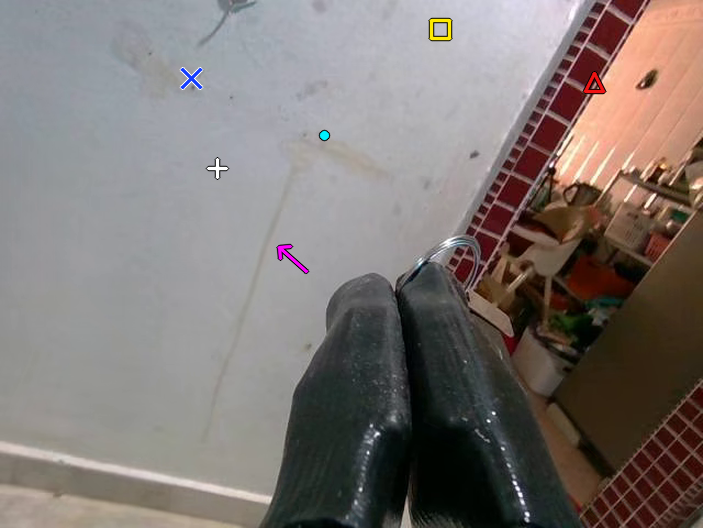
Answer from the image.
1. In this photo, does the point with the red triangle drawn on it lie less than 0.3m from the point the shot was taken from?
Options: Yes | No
No
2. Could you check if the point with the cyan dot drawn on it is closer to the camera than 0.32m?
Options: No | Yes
No
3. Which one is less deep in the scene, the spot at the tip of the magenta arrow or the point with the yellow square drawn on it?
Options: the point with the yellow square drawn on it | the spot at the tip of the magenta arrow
the point with the yellow square drawn on it
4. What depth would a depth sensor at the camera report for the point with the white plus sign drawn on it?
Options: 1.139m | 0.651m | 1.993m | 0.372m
0.651m
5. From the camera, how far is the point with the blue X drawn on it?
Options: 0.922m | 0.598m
0.598m
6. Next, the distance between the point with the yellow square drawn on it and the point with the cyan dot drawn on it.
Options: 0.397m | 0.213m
0.213m
